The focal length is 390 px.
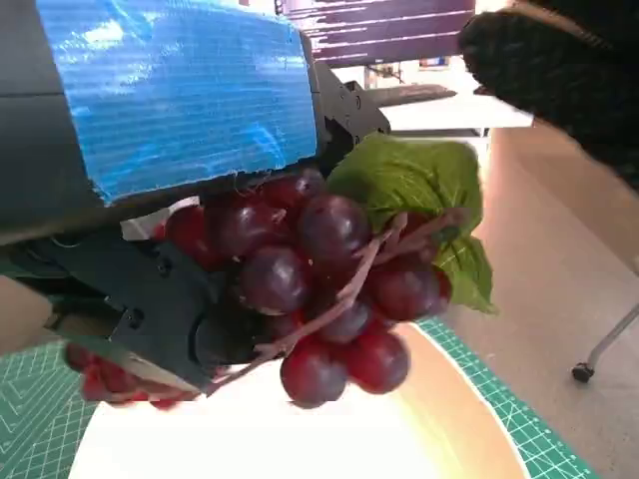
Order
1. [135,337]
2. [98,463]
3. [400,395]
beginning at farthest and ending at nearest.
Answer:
[400,395]
[98,463]
[135,337]

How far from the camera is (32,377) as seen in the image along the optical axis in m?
0.345

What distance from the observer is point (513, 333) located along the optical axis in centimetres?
118.5

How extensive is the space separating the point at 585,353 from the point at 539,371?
0.166 metres

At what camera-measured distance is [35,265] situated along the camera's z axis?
66 millimetres

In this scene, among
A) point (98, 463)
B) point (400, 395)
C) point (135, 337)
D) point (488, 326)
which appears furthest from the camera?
point (488, 326)

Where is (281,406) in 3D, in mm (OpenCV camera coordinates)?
(-29, 127, 300)

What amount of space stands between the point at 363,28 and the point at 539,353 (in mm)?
1175

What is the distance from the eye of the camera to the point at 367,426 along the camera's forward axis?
0.927 feet

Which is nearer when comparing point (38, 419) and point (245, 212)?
point (245, 212)

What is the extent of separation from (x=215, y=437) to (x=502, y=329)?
44.69 inches

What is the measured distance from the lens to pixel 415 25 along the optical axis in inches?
51.29

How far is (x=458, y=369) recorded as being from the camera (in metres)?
0.264

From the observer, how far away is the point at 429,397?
276mm

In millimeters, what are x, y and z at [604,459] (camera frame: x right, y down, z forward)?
(611, 464, 829)

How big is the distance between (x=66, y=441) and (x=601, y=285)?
1.600m

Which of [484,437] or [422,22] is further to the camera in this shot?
[422,22]

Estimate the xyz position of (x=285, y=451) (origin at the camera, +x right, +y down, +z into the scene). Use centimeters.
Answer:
(-2.3, 14.4, 26.7)

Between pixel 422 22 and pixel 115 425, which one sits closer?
pixel 115 425

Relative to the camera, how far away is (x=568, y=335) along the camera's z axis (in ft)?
3.803

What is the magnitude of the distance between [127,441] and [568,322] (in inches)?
52.31

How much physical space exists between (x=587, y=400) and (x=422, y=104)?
3.307ft

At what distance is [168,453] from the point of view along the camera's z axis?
0.833 feet
